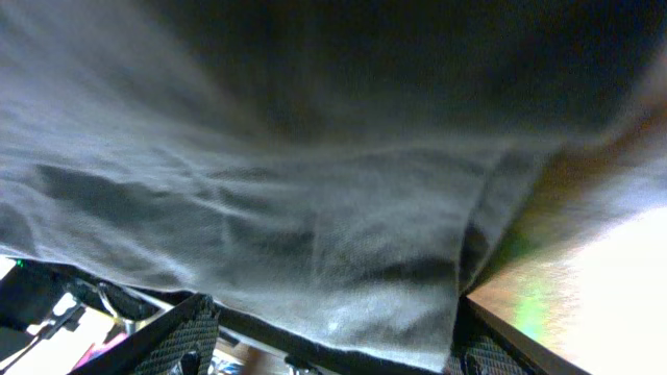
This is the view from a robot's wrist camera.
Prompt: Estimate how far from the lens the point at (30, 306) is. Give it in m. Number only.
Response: 0.370

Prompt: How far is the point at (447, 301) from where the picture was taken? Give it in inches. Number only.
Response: 3.5

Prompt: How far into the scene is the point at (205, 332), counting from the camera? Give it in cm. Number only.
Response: 9.0

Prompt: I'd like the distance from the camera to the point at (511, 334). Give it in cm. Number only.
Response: 6.8

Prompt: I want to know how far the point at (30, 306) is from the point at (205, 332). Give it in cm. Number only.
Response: 41.9

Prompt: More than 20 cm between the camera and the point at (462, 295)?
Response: no

